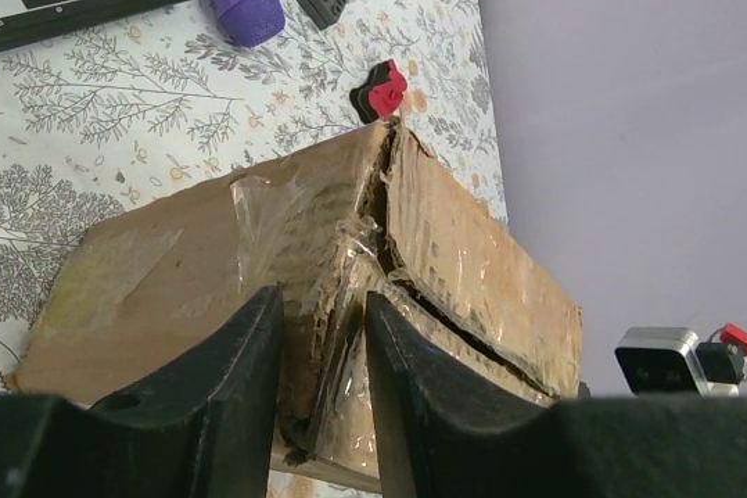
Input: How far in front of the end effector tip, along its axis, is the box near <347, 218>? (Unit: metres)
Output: about 0.017 m
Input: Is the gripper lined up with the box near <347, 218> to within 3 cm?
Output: yes
